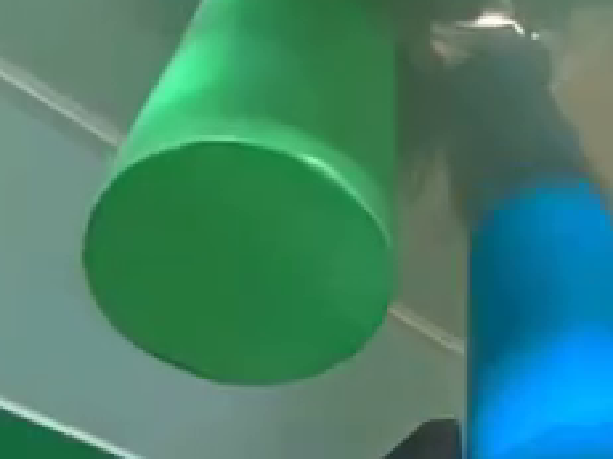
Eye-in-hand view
Of the spot at pixel (394, 388) and the green cylinder seen at (253, 187), is the latter farther from the camera?
[1] Yes
[2] No
Answer: 2
So how far away from us is the blue cylinder seen at (558, 401) in this picture?
[1] 10.0 cm
[2] 14.3 cm
[3] 20.6 cm
[4] 6.9 cm
Answer: 1
What is the distance between the camera and the spot at pixel (3, 131)?
[1] 15.6 cm
[2] 8.8 cm
[3] 2.8 cm
[4] 5.0 cm
Answer: 1
With the spot at pixel (489, 319) as zero, what's the depth of the spot at pixel (455, 218)?
[1] 7.8 cm
[2] 3.4 cm
[3] 2.2 cm
[4] 5.1 cm
Answer: 2
Compute the depth of the spot at pixel (115, 96) in camera coordinates.
[1] 15.0 cm
[2] 32.0 cm
Answer: 1
The spot at pixel (550, 240) is less than 24 cm from camera, true?
[1] Yes
[2] No
Answer: 1
What is the depth value of the spot at pixel (41, 213)?
[1] 6.4 cm
[2] 9.9 cm
[3] 15.3 cm
Answer: 3
From the blue cylinder seen at (558, 401), how far is the green cylinder seen at (253, 187)?
[1] 1.6 cm
[2] 2.7 cm
[3] 4.4 cm
[4] 1.0 cm
Answer: 3
